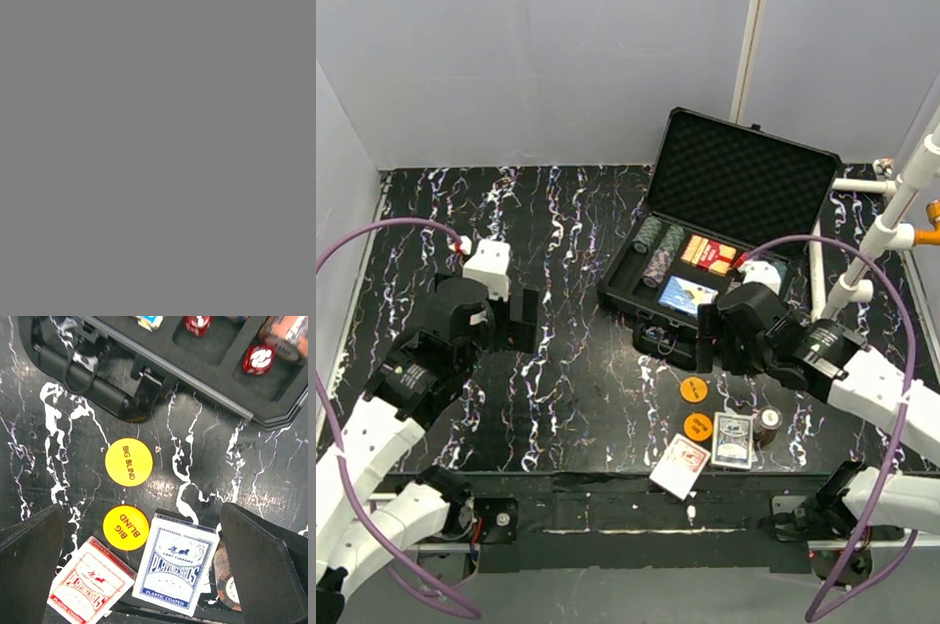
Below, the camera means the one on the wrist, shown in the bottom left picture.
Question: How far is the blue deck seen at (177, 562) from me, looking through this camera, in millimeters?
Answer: I'd estimate 274 mm.

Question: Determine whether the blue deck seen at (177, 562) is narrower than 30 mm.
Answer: no

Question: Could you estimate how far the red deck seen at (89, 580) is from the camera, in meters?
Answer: Close to 0.293 m.

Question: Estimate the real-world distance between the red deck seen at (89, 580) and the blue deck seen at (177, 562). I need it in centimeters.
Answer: Looks like 9.7 cm.

